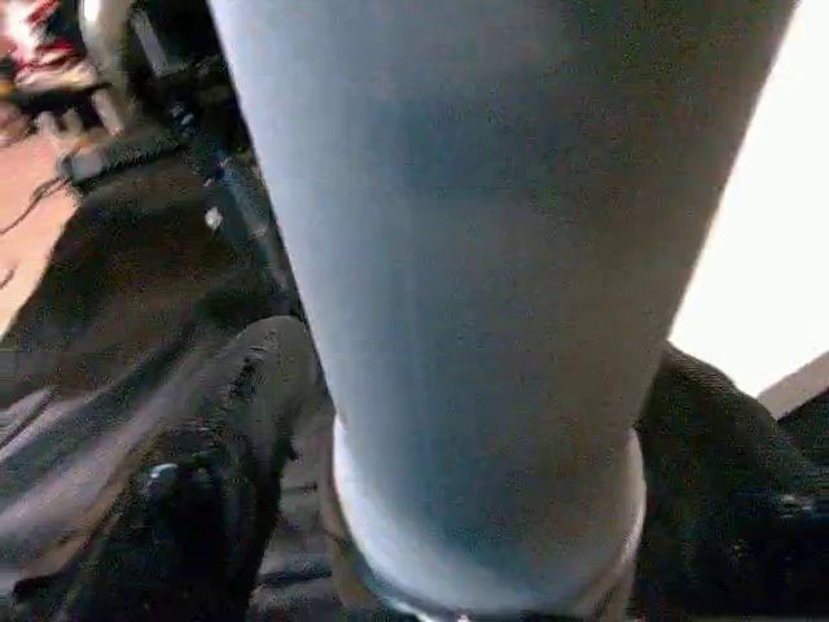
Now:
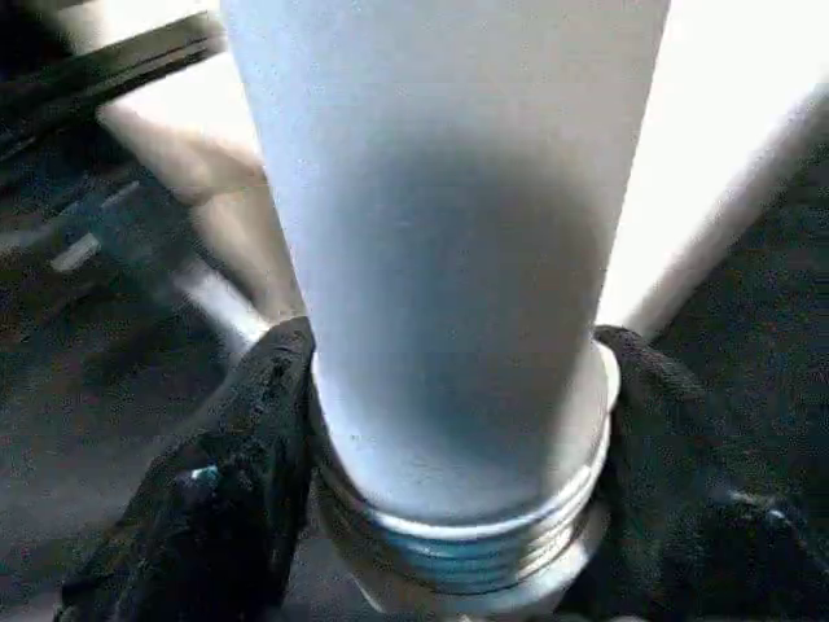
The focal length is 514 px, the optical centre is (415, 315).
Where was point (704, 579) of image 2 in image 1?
on the gripper
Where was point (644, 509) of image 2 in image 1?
on the gripper
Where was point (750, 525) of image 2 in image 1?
on the gripper
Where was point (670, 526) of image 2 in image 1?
on the gripper
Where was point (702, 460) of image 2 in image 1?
on the gripper
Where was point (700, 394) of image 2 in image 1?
on the gripper
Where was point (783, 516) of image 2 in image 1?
on the gripper
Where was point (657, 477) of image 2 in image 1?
on the gripper
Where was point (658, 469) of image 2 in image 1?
on the gripper
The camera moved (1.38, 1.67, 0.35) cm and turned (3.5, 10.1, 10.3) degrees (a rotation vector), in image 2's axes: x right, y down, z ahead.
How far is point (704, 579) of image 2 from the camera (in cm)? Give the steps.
Same point in image 1: it moves with the camera, so can't triangulate
Depth: about 6.4 cm
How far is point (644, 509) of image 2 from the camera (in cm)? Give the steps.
Same point in image 1: it moves with the camera, so can't triangulate
Depth: about 7.5 cm
